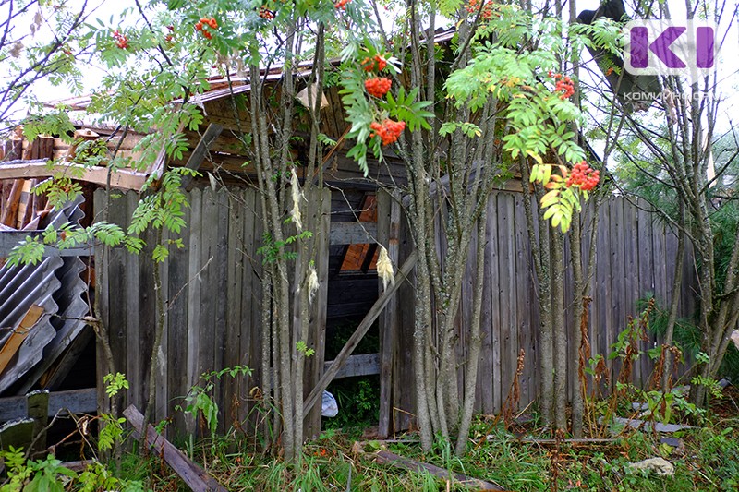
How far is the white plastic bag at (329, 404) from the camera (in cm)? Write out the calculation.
Endpoints: (327, 391), (327, 417)
Actual size ≈ 19.0 cm
Size in pixels = 417 - 391 = 26 px
Focal length ≈ 570 px
Depth = focal length · actual size / size in pixels = 570 · 19.0 / 26 = 416.5 cm
